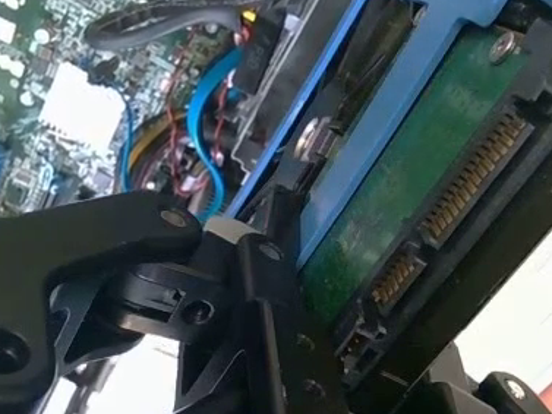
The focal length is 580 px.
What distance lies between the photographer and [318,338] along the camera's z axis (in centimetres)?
9.3

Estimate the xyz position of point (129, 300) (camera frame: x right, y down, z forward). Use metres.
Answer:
(-0.026, 0.017, 0.104)

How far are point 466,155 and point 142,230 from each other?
0.056 metres

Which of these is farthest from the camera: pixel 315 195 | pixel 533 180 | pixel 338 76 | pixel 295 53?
pixel 295 53

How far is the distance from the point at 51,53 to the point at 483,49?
1.067 ft

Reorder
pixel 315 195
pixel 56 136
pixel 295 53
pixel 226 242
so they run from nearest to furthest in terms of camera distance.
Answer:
pixel 226 242, pixel 315 195, pixel 295 53, pixel 56 136

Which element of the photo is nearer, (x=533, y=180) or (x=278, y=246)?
(x=533, y=180)

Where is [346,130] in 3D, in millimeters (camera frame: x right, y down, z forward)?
(18, -19, 148)

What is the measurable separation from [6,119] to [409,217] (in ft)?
1.166

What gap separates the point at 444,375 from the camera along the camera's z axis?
0.110 metres

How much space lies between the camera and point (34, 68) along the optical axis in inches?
14.75

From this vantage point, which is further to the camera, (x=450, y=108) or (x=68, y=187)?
(x=68, y=187)

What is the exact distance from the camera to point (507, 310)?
46.3cm

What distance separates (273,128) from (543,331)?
350 mm

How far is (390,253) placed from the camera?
10.3 centimetres

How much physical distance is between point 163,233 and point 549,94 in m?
0.067

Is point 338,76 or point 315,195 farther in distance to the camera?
point 338,76

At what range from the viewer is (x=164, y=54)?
36.9cm

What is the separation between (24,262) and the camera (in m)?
0.081

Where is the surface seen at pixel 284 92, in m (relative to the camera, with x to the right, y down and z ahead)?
(0.004, -0.046, 0.242)

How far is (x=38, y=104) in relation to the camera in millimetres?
386

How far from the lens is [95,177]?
0.405m

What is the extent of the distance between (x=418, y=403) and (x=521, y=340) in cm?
42.1
